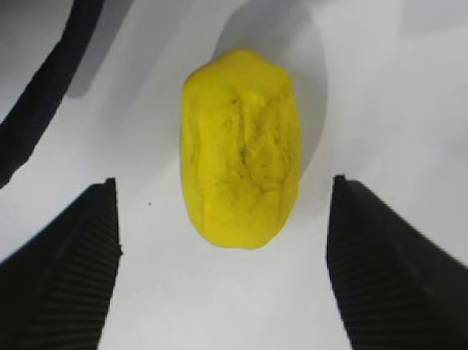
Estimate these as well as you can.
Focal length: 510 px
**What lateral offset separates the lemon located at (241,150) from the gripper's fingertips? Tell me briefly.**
8 mm right.

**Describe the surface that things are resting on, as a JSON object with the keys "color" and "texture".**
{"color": "white", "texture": "smooth"}

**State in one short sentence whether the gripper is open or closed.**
The gripper is open.

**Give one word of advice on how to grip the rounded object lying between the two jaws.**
Gently

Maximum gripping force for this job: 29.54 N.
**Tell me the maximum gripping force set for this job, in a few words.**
29.54 N maximum

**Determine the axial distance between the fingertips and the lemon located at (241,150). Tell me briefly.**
Close to 50 mm.

